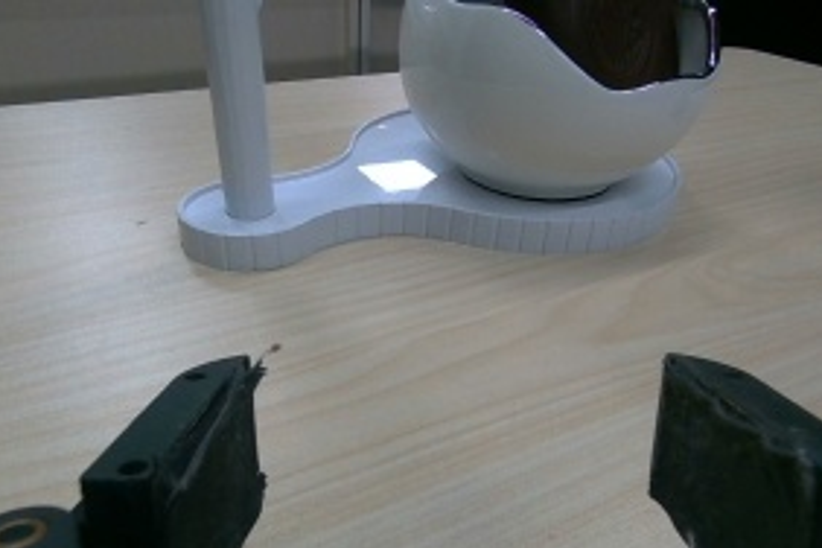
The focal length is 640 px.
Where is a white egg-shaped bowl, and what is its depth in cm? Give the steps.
Position in the image: (546, 135)
Edge pixels: (409, 99), (703, 99)
Apparent size = 703 − 409 = 294 px
Actual size ≈ 11.7 cm
Distance = focal length × actual size / apparent size = 640 × 11.7 / 294 = 25.5 cm
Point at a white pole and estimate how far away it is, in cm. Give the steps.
Position in the image: (243, 83)
Edge pixels: (214, 111), (263, 108)
Apparent size = √((263 − 214)² + (111 − 108)²) = 49 px
Actual size ≈ 1.8 cm
Distance = focal length × actual size / apparent size = 640 × 1.8 / 49 = 23.5 cm
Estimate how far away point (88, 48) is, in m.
1.33
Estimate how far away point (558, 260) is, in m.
0.27
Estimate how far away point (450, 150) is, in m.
0.28
